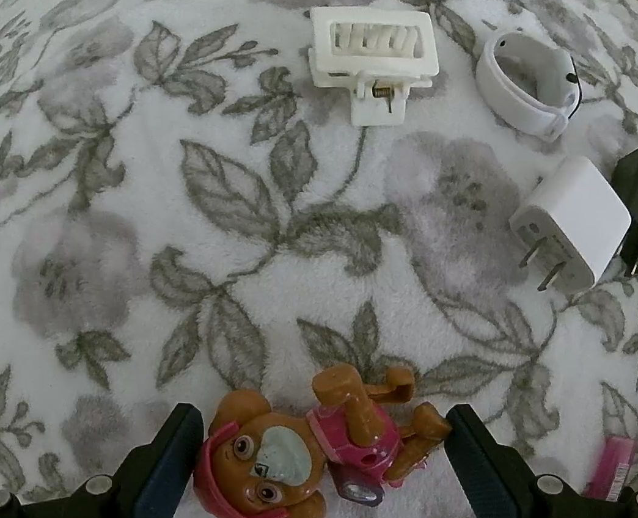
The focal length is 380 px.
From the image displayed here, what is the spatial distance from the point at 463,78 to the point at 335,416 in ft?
0.532

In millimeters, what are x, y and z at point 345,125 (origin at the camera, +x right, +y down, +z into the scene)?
(11, -56, 151)

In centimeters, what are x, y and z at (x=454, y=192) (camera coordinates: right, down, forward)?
(5.5, -2.8, 14.5)

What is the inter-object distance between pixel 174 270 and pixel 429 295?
0.312 ft

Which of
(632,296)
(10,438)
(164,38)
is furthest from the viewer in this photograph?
(164,38)

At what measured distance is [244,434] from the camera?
9.5 cm

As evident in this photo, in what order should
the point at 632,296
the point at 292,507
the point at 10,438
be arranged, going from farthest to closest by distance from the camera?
the point at 632,296
the point at 10,438
the point at 292,507

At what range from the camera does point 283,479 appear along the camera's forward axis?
88mm

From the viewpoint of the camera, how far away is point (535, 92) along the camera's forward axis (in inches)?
6.41

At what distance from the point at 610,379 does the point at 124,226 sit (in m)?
0.224

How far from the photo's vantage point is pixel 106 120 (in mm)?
150

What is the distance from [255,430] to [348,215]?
83 millimetres

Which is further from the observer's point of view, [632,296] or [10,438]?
[632,296]

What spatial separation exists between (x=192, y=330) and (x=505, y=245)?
4.98 inches

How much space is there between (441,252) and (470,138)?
57mm

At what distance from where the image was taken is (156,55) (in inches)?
6.27

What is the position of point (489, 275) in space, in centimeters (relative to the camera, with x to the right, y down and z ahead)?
(6.7, 0.5, 13.8)

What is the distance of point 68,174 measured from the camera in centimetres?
14.3

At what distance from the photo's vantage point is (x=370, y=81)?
133mm

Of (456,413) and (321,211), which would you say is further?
(321,211)

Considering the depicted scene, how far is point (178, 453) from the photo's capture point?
0.087m

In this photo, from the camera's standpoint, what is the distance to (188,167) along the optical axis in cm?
14.4

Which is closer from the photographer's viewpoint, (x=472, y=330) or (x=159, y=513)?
(x=159, y=513)
